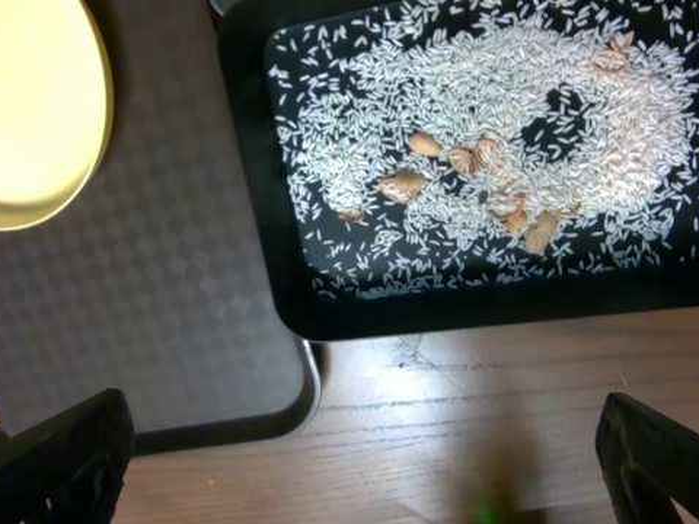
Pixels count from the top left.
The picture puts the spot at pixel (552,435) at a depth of 309 millimetres.
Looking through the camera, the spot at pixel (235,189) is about 298 millimetres away.
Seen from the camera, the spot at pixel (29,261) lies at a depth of 339 millimetres.
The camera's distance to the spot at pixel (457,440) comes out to 321 millimetres.
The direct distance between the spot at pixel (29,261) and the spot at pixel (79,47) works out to 154 millimetres.
